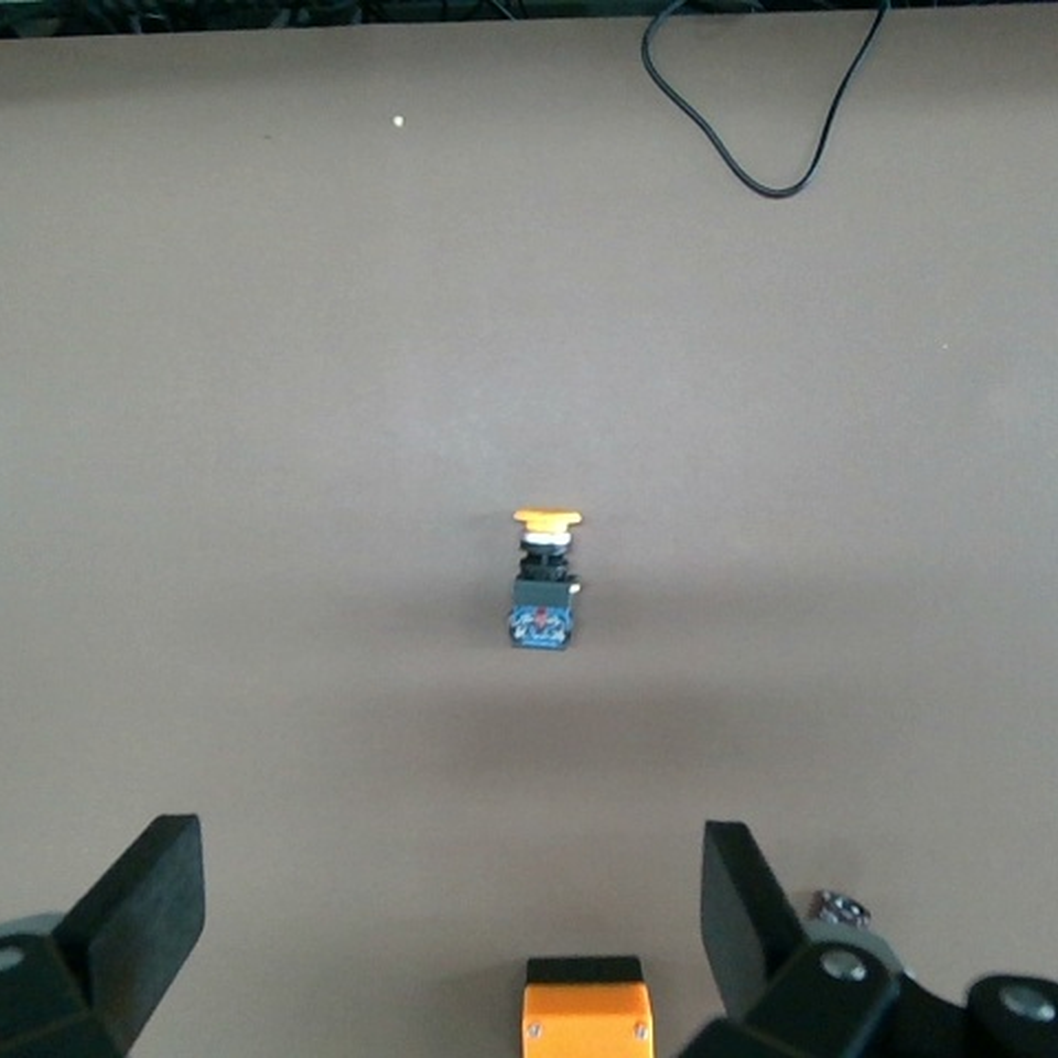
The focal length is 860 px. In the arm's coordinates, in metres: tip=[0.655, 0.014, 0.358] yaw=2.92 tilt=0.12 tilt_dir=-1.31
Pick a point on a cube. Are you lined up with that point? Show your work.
Cube: at (589, 1008)
Going straight down, the gripper lands at: (525, 629)
Offset right in the image ≈ 0.034 m
Offset up in the image ≈ -0.212 m
Image right, in the arm's axes = (cos(yaw), sin(yaw)) = (cos(2.92), sin(2.92)) = (-0.976, 0.220)
Image up, in the arm's axes = (-sin(yaw), cos(yaw)) = (-0.220, -0.976)
Move = offset right * image right + offset up * image up = 0.034 * (-0.976, 0.220) + (-0.212) * (-0.220, -0.976) = (0.013, 0.214) m
Goal = tip + move = (0.655, 0.014) + (0.013, 0.214) = (0.668, 0.228) m
Length of the move = sqrt(0.013^2 + 0.214^2) = 0.214 m
Lined up (within 0.02 m)? 0.214 >= 0.02, so no
